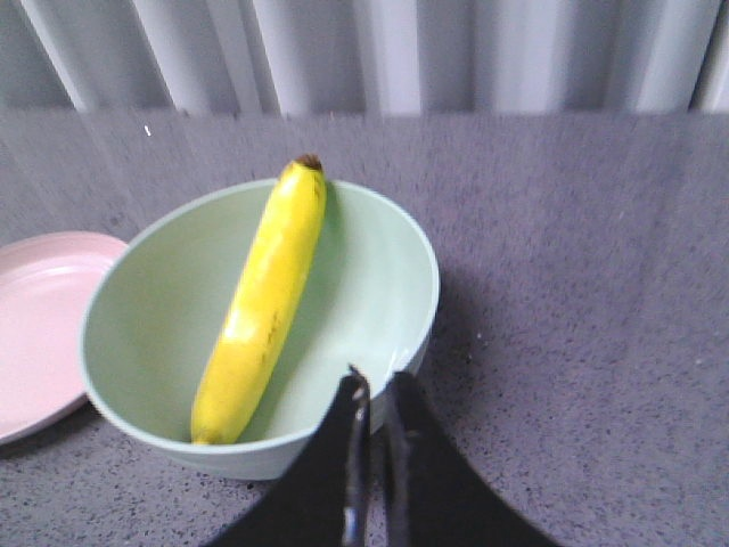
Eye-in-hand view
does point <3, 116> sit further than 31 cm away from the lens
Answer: Yes
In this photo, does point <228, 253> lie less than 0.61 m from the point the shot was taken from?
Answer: Yes
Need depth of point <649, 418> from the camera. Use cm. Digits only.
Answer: 32.6
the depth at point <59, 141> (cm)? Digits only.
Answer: 66.3
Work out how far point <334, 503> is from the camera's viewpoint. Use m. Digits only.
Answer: 0.072
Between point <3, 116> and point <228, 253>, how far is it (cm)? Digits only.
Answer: 54.4
